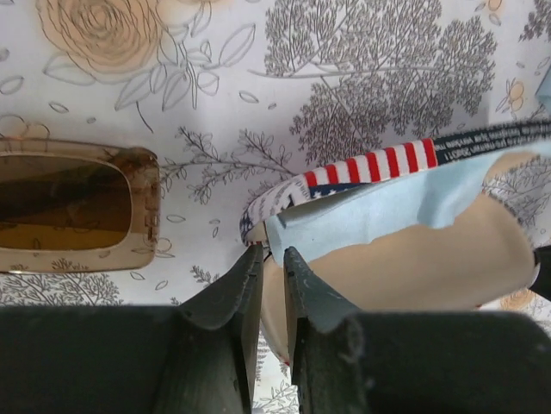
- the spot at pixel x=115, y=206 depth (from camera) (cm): 12.1
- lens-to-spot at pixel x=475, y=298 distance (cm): 16.2
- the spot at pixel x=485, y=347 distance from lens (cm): 3.1
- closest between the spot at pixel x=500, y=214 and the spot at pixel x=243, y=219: spot at pixel x=243, y=219
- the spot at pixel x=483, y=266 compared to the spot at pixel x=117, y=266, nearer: spot at pixel x=117, y=266
